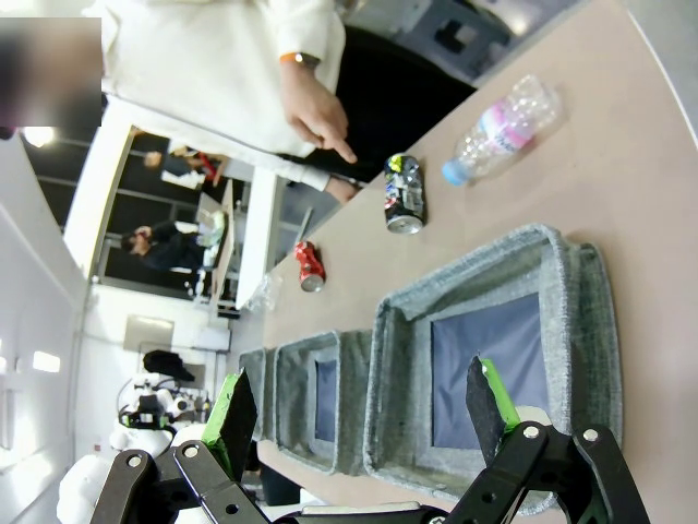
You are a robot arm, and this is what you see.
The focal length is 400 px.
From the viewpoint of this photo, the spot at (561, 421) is 239 millimeters away.
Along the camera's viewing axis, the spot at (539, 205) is 377 millimeters out.
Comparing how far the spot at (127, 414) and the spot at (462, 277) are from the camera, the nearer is the spot at (462, 277).
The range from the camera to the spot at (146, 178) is 4646 millimeters.
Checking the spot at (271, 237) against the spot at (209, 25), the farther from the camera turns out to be the spot at (271, 237).
